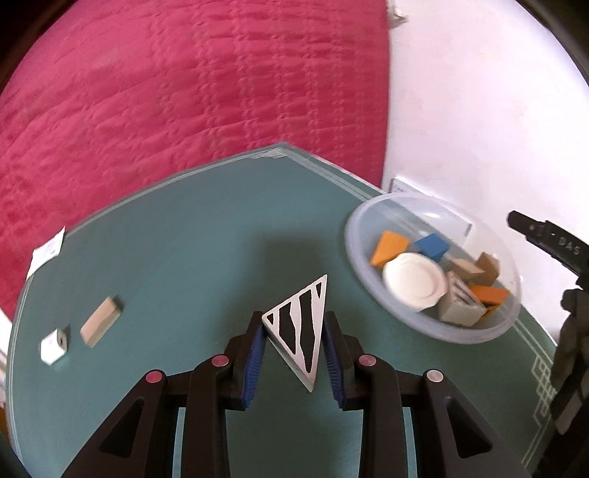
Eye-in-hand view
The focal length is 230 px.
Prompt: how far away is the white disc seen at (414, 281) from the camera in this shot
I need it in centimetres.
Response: 19.6 cm from the camera.

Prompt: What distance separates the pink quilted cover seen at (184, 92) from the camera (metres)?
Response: Roughly 0.382 m.

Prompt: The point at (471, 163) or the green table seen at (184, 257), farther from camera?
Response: The point at (471, 163) is the more distant one.

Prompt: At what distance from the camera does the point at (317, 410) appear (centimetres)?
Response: The point at (317, 410) sits about 14.1 cm away.

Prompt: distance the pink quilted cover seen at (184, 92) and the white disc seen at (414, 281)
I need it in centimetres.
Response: It's about 59.2 cm.

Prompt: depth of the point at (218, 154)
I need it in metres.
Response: About 0.529 m from the camera.

